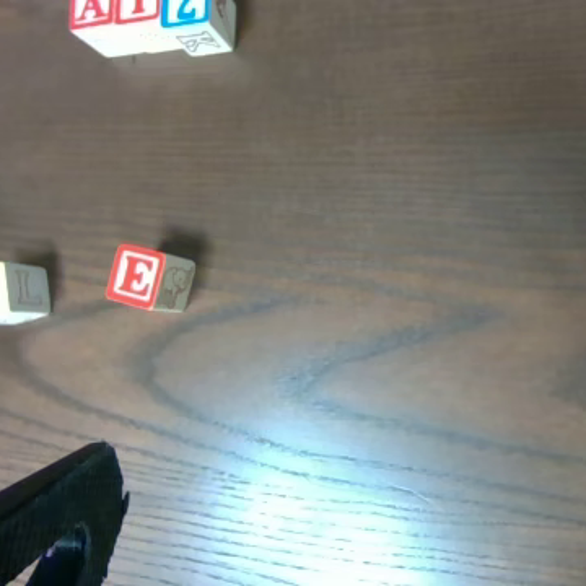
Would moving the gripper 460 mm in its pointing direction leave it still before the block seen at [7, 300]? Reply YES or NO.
NO
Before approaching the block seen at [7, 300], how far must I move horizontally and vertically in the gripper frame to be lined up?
left by 202 mm; down by 54 mm
